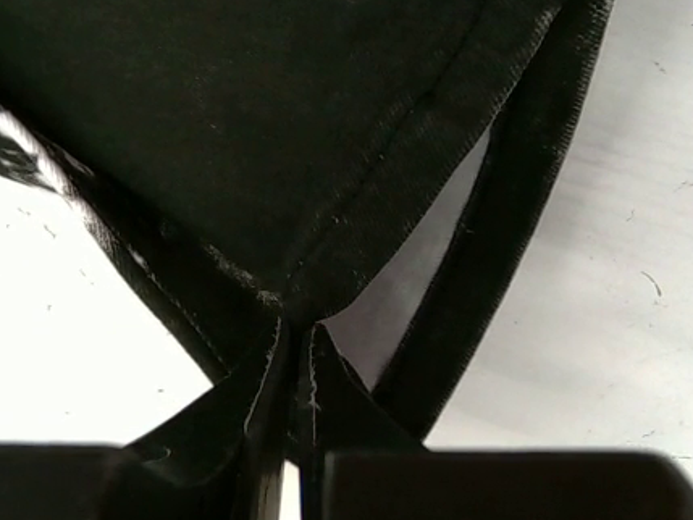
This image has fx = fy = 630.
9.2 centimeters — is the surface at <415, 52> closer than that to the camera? nope
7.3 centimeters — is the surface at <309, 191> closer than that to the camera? nope
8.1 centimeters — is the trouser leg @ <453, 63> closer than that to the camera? nope
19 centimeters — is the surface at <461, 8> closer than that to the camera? yep
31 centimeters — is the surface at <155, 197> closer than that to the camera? yep
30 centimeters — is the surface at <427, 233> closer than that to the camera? yep
